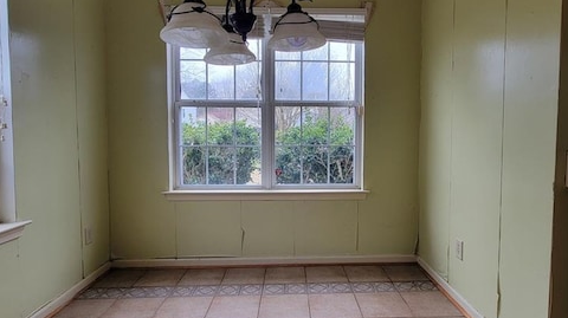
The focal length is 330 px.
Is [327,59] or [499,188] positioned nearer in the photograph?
[499,188]

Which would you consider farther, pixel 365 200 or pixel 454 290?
pixel 365 200

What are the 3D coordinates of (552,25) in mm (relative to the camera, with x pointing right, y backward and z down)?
(1137, -1337, -567)

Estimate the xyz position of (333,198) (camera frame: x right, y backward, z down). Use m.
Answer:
(0.41, -2.73, 0.32)

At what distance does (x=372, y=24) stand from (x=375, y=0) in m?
0.19

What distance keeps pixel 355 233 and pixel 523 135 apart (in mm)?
1542

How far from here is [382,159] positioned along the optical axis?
2719mm

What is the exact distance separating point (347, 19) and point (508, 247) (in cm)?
202

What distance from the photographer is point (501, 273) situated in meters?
1.69

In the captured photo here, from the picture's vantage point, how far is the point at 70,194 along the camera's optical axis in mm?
2282

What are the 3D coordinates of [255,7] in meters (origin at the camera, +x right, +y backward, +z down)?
(-0.23, -2.59, -1.20)

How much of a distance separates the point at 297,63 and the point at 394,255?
5.95ft

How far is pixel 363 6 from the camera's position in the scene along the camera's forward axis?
261 centimetres

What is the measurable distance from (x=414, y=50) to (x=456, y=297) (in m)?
1.87

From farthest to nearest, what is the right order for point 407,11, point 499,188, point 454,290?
point 407,11, point 454,290, point 499,188

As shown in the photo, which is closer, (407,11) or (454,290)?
(454,290)

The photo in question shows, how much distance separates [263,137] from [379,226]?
123 cm

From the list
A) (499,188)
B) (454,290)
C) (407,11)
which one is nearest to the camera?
(499,188)

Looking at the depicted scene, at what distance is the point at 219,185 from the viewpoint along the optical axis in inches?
111

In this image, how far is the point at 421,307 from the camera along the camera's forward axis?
2.09m

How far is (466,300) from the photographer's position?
6.56 feet

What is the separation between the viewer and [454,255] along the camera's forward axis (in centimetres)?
215

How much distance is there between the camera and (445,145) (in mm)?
2289
